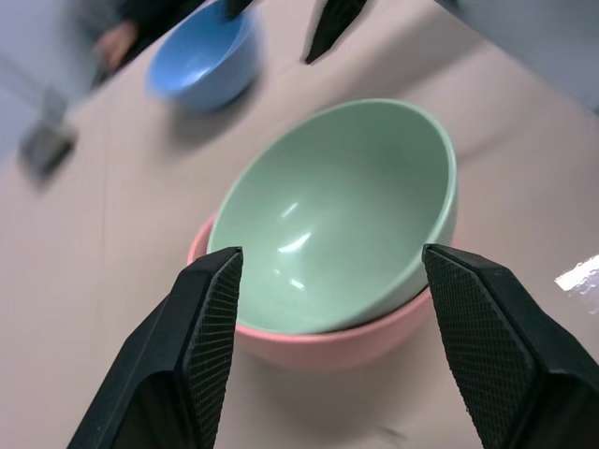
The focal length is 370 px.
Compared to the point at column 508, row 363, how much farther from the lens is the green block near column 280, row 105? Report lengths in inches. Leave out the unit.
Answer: not in the image
Depth estimate for the round mint-green bowl near column 336, row 214, please. Report lengths in inches. Leave out the unit.
Answer: 9.0
camera to the round salmon-pink bowl near column 309, row 341 distance pls
Report lengths in inches. Leave out the unit.
Answer: 5.4
